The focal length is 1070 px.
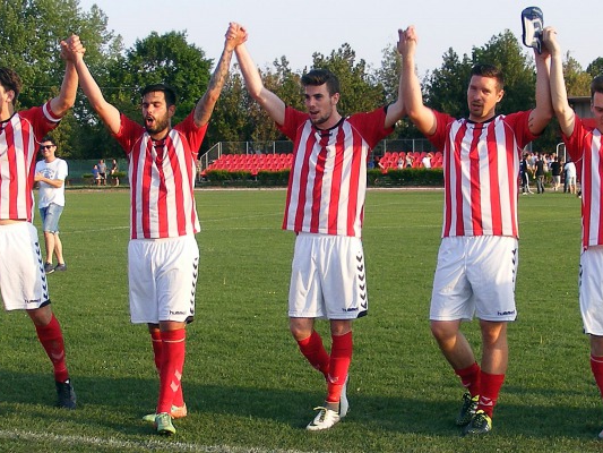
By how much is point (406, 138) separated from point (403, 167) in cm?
1168

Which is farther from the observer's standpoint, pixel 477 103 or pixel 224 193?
pixel 224 193

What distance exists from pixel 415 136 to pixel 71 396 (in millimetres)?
57244

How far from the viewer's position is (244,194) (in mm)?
44153

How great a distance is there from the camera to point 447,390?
710 cm

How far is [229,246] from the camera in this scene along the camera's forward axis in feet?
59.0

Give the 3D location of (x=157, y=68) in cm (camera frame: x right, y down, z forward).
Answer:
(-1047, -1150, 7817)

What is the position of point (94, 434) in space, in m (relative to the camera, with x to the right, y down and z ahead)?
(-1.19, 1.19, 6.17)

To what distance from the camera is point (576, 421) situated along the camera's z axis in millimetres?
6288

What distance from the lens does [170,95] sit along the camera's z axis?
21.9 ft

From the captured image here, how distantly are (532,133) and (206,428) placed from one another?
2545 mm

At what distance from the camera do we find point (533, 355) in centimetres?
819

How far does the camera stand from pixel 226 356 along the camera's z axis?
27.5 feet

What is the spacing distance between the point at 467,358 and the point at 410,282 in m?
6.27

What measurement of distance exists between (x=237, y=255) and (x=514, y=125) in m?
10.5

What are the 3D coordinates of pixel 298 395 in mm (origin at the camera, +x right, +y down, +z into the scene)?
(-22, 1119, 7094)

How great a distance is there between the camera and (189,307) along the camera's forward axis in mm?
6518

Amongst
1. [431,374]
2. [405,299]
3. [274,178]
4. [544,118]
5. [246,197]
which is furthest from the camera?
[274,178]

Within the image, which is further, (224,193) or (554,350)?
(224,193)

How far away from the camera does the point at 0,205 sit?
6.58 meters

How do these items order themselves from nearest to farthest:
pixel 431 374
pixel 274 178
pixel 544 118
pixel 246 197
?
1. pixel 544 118
2. pixel 431 374
3. pixel 246 197
4. pixel 274 178

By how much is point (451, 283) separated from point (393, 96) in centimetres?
6313

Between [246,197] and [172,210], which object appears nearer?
[172,210]
